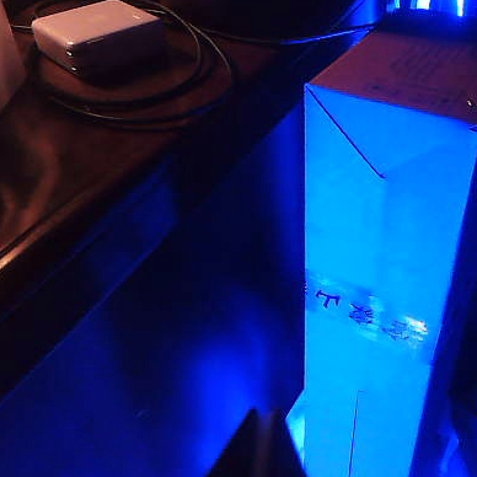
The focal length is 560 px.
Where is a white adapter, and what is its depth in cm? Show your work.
Pixel: (95, 30)
Edge pixels: (43, 53), (162, 22)
Span in the image = sqrt((162 - 43)**2 + (53 - 22)**2) = 123 px
Actual span ~ 9.6 cm
Distance from the camera = focal length * actual span / span in the image = 560 * 9.6 / 123 = 43.7 cm
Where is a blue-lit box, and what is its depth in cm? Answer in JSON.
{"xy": [397, 226], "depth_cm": 37.8}
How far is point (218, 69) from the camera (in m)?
0.441
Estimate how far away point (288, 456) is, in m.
0.082
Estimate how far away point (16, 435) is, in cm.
41.6
